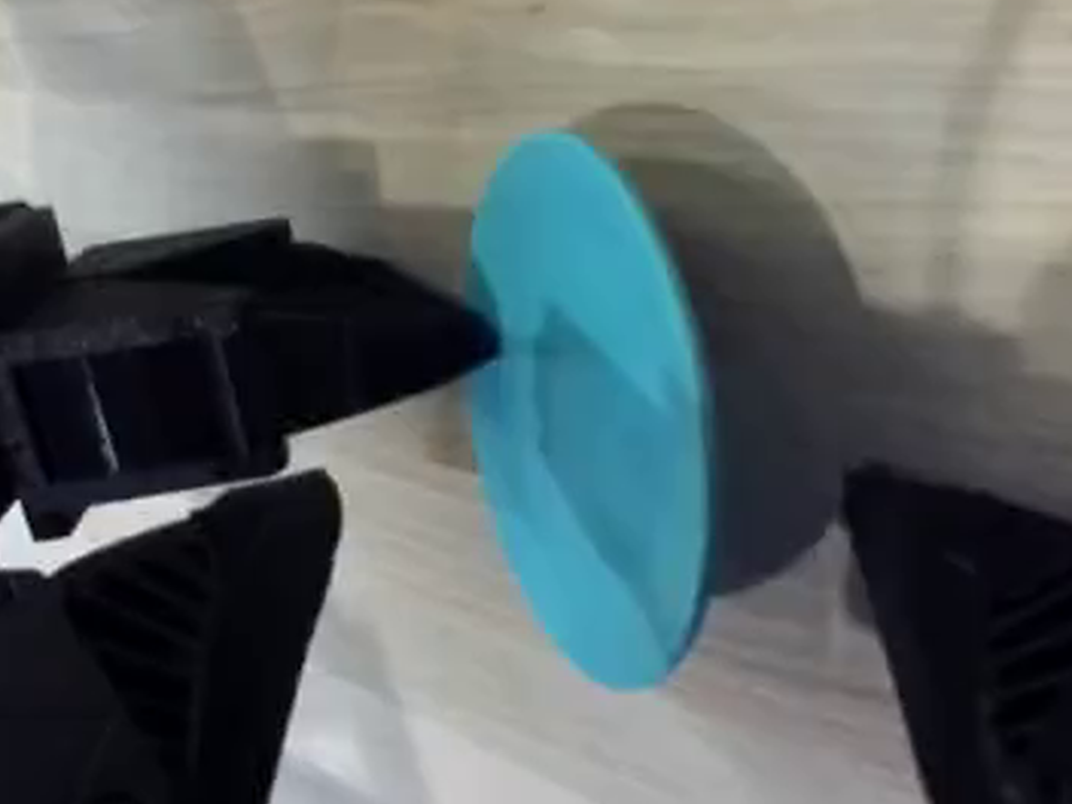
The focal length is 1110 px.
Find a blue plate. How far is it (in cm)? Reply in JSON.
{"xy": [592, 394], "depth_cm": 22.7}
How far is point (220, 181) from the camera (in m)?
0.325
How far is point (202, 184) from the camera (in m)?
0.330
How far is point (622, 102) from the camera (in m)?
0.234
